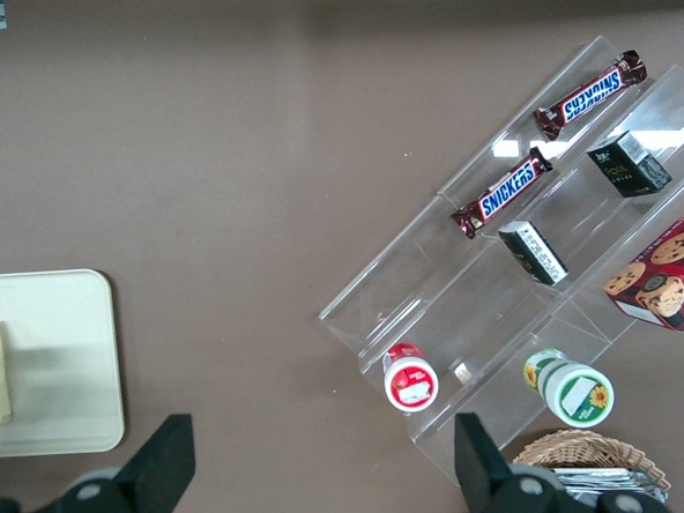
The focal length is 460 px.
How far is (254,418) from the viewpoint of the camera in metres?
0.64

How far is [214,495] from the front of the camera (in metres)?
0.65

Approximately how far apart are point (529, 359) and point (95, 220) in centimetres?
56.3

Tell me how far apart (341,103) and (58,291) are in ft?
1.48

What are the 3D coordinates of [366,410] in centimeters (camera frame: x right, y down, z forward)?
(3.5, 21.4, 63.3)

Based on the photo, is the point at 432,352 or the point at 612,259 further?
the point at 432,352

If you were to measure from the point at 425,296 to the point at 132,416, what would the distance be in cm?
43.6

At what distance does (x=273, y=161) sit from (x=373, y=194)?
0.463ft

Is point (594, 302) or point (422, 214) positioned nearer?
point (594, 302)

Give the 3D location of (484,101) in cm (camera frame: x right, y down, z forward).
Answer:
(19.0, -20.7, 60.8)

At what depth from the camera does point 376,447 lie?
2.091 ft

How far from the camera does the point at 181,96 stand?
2.005 feet

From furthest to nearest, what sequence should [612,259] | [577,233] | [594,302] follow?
[577,233] → [594,302] → [612,259]

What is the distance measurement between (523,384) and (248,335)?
35.6 centimetres

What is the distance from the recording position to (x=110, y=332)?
24.79 inches

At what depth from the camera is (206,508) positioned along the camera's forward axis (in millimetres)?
647

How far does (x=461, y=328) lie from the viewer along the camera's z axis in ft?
2.02

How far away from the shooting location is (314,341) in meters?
0.63

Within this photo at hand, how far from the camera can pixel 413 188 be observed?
2.018ft

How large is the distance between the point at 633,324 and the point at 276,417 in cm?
50.0

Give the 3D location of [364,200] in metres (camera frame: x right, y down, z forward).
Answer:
(0.030, -0.075, 0.617)

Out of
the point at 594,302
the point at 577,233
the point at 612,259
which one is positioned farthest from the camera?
the point at 577,233

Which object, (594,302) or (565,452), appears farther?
(565,452)
